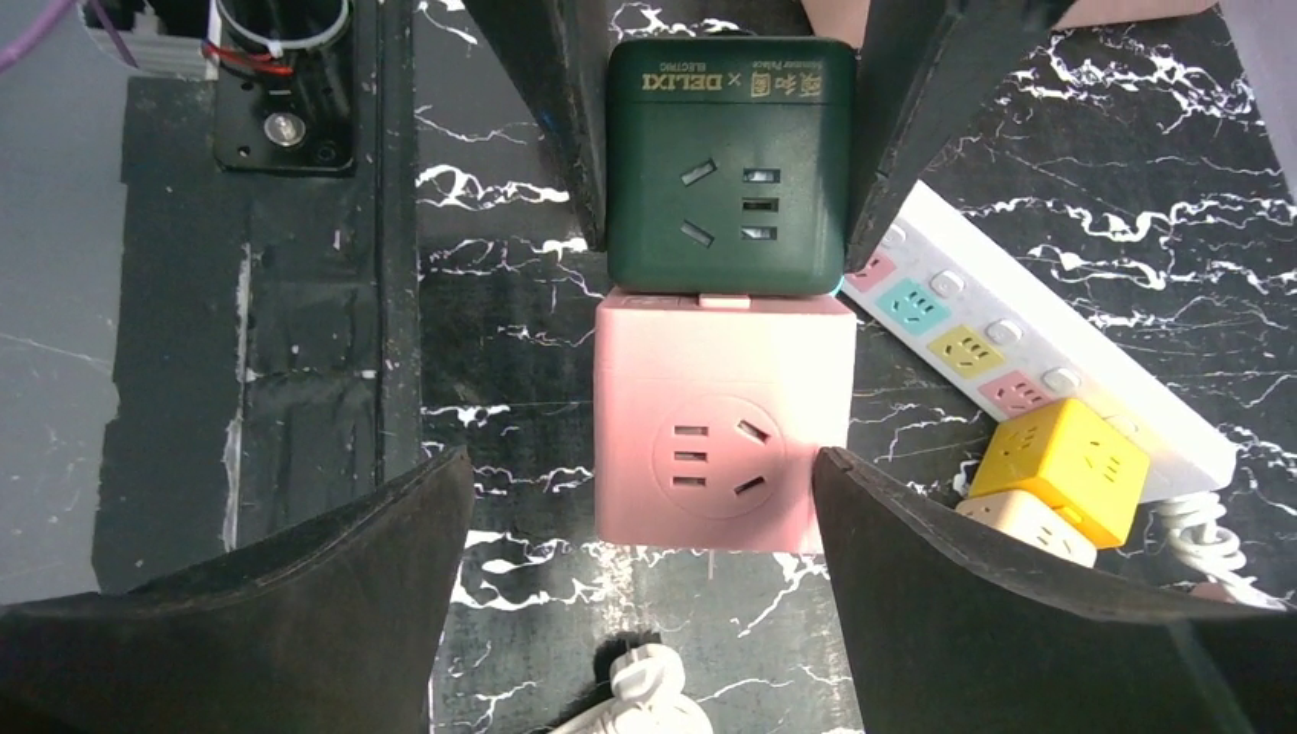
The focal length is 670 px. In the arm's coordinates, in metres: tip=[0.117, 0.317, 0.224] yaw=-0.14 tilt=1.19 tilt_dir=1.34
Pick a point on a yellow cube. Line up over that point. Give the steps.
Yellow cube: pixel (1060, 454)
Spot straight below the gripper: (635, 463)
Error right in the image ≈ 0.263 m
Error up in the image ≈ 0.035 m
Image right, in the arm's axes = (cos(yaw), sin(yaw)) = (cos(-0.14), sin(-0.14)) = (0.990, -0.140)
Image up, in the arm's axes = (-sin(yaw), cos(yaw)) = (0.140, 0.990)
Move = error right * image right + error up * image up = 0.263 * (0.990, -0.140) + 0.035 * (0.140, 0.990) = (0.265, -0.002) m
Target = tip + move = (0.117, 0.317) + (0.265, -0.002) = (0.382, 0.315) m
Distance to move = sqrt(0.265^2 + (-0.002)^2) = 0.265 m
Lined up before moving (within 0.02 m)? 0.265 >= 0.02, so no
